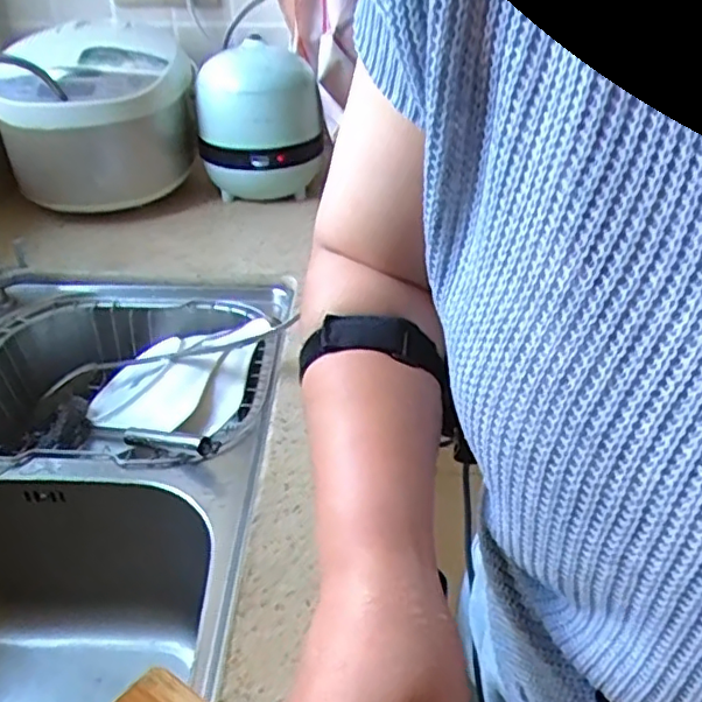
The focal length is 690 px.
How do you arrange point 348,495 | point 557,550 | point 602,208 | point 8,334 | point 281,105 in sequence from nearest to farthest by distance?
point 602,208 → point 557,550 → point 348,495 → point 8,334 → point 281,105

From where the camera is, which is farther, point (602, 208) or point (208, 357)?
point (208, 357)

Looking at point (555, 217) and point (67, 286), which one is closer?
point (555, 217)

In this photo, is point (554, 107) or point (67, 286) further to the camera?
point (67, 286)

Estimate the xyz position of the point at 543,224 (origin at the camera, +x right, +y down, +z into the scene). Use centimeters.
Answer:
(6.5, -4.2, 23.2)

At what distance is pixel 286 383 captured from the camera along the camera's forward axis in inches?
26.14

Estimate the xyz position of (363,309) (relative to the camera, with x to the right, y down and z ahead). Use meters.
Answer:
(0.007, -0.022, 0.372)

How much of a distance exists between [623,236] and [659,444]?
6.5cm

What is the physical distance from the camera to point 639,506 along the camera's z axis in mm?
217

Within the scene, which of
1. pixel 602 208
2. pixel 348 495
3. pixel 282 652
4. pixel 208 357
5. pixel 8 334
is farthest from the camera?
pixel 8 334

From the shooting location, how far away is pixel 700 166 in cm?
20.3

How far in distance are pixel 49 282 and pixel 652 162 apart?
788 millimetres

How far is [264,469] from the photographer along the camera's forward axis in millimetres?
571

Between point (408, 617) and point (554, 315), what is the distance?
12.8 centimetres

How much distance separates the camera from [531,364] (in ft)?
0.776

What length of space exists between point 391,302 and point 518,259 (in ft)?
0.457

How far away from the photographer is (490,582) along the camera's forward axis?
1.242 feet

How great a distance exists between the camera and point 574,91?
0.220 meters

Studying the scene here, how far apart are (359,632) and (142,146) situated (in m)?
0.815

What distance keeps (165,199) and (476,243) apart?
0.846 m

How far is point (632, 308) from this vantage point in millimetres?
214

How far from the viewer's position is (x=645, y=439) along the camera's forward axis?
0.696ft

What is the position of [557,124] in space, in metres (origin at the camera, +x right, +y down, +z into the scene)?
(0.067, -0.074, 0.226)
